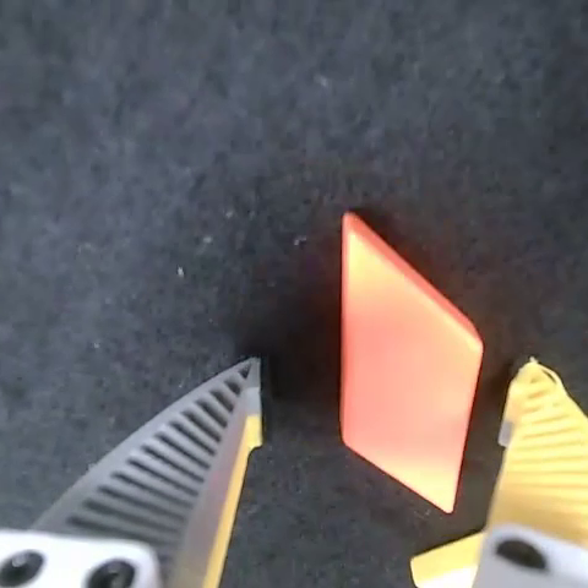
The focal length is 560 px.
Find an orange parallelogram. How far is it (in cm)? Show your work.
Pixel: (410, 349)
Endpoints: (342, 362), (479, 363)
Apparent size = √((479 − 342)² + (363 − 362)²) = 137 px
Actual size ≈ 2.4 cm
Depth = focal length × actual size / apparent size = 560 × 2.4 / 137 = 9.8 cm
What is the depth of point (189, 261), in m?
0.094
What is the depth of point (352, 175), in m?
0.086
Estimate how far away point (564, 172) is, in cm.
8.5
